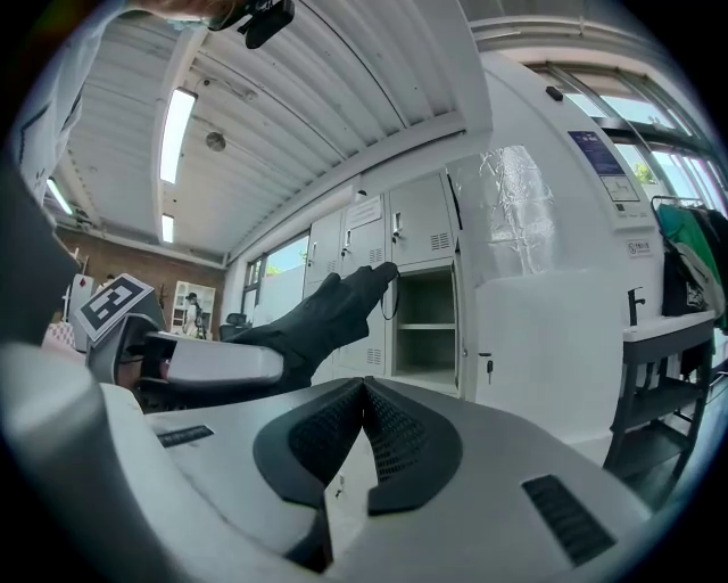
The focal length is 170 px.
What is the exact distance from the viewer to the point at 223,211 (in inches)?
89.25

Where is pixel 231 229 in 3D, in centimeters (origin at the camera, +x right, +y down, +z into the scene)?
(-262.9, -118.0, 281.7)

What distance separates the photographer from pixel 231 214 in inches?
94.45

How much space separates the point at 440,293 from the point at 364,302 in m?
0.89

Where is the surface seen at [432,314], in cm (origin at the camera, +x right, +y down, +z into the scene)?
(39.9, 15.1, 95.3)

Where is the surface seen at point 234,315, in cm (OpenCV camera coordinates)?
(-190.5, 40.0, 217.5)

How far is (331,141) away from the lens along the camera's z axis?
1416 millimetres

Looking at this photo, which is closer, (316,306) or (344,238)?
(316,306)

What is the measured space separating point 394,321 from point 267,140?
2.10 m

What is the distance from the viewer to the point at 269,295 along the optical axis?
9.143 feet

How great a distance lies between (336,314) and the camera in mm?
164

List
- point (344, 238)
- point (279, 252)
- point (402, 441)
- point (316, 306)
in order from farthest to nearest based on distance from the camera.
1. point (279, 252)
2. point (344, 238)
3. point (316, 306)
4. point (402, 441)

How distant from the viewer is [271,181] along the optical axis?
6.178 feet

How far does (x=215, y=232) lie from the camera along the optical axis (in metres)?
2.84

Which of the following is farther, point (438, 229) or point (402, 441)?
point (438, 229)

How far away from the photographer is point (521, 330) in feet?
1.14

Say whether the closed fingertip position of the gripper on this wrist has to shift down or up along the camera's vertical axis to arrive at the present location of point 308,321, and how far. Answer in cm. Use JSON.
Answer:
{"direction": "up", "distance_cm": 2.3}

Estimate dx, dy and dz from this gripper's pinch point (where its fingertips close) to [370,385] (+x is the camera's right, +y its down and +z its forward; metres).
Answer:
(0.011, 0.006, -0.010)

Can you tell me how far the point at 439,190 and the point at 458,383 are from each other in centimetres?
72.1

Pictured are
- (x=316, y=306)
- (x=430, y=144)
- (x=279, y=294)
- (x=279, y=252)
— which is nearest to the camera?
(x=316, y=306)

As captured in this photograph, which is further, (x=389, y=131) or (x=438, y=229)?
(x=389, y=131)

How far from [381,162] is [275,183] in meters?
1.42

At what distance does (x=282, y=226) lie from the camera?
92.95 inches

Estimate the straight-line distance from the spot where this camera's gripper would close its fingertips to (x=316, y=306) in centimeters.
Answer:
7.7

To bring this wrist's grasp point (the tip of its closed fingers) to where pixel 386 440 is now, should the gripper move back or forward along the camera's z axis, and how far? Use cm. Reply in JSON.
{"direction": "back", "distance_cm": 3.1}

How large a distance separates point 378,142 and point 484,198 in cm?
141.2

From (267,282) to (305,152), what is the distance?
2248 millimetres
